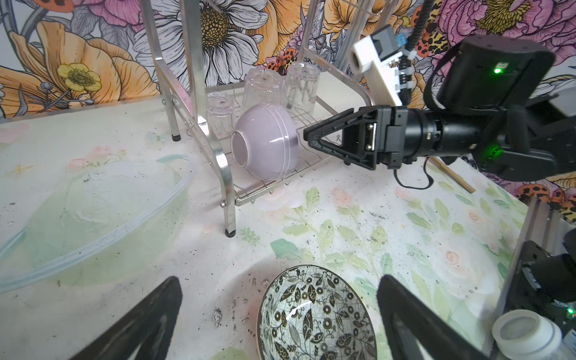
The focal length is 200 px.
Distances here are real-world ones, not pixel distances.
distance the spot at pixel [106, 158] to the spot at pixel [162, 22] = 29.3 centimeters.
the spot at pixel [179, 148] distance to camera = 40.5 centimeters.
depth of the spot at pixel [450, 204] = 46.4 centimeters.
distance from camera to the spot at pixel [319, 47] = 75.5 centimeters.
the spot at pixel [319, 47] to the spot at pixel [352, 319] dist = 79.6 centimeters.
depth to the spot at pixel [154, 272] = 26.5 centimeters.
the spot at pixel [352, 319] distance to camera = 22.9 centimeters.
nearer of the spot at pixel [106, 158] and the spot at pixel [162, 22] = The spot at pixel [106, 158].
